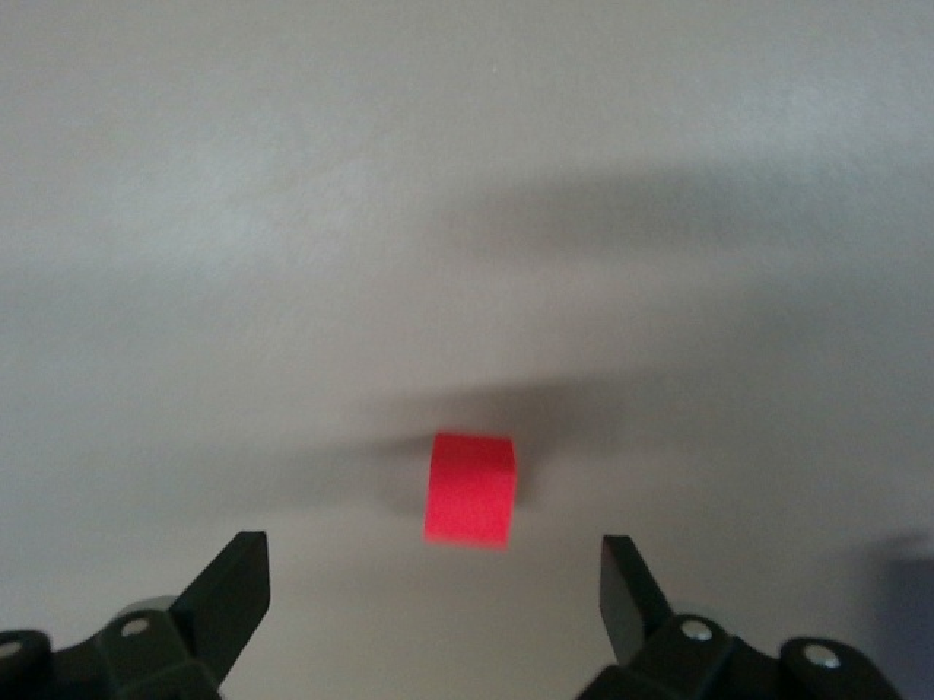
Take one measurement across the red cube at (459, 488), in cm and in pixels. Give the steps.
True span: about 3.2 cm
Endpoints: (428, 486), (513, 494)
Span in pixels = sqrt((513 - 428)^2 + (494 - 486)^2) = 85 px
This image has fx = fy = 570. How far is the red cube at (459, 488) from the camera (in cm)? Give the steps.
Depth = focal length * true span / span in pixels = 570 * 3.2 / 85 = 21.5 cm
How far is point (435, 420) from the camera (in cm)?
24.1
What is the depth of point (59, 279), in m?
0.23
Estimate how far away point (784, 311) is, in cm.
22.5
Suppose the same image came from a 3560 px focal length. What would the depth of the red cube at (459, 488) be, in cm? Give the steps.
Depth = focal length * true span / span in pixels = 3560 * 3.2 / 85 = 134.0 cm
